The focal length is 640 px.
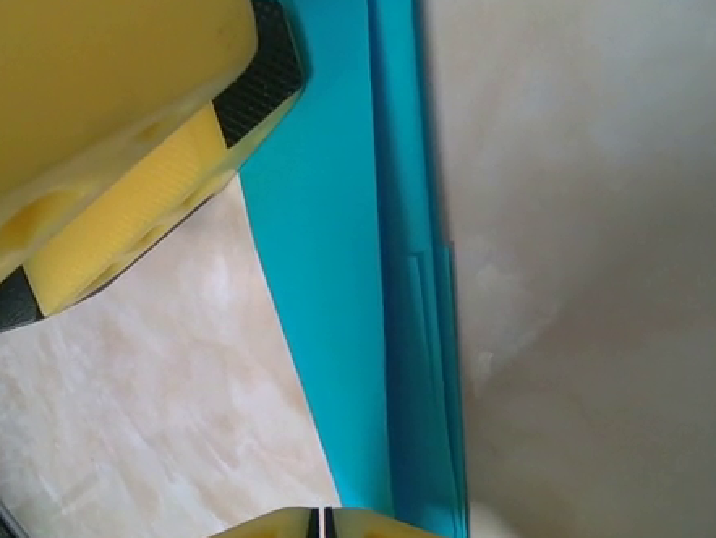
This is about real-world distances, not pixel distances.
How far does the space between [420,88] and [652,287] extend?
0.127 ft

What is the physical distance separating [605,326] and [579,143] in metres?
0.02

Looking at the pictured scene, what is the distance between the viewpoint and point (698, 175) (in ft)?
0.22

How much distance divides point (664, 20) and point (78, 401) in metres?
0.21

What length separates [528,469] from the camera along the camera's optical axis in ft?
0.29

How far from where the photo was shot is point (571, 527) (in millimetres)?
87

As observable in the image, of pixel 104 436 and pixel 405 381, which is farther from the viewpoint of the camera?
pixel 104 436

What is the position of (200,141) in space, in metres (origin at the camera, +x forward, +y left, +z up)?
(0.098, 0.024, 0.020)

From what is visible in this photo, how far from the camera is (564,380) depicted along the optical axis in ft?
0.27

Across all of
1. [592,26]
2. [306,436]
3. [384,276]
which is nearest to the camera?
[592,26]

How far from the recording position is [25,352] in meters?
0.25

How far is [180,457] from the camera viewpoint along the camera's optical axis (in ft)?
0.56

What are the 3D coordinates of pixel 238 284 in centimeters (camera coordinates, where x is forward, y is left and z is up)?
(13.0, 2.5, -0.3)

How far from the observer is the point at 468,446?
9.6 centimetres

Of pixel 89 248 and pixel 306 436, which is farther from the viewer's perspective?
pixel 306 436

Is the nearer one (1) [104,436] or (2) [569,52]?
(2) [569,52]

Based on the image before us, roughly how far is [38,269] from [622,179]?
0.09 m

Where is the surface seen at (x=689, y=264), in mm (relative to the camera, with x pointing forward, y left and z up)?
(70, -35, 0)

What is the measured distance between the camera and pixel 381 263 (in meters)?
0.10

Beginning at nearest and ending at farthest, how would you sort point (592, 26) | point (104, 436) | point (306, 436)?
point (592, 26), point (306, 436), point (104, 436)

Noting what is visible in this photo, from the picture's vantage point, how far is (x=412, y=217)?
3.64 inches

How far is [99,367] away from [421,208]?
14.4 cm

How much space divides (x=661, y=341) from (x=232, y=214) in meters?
0.08
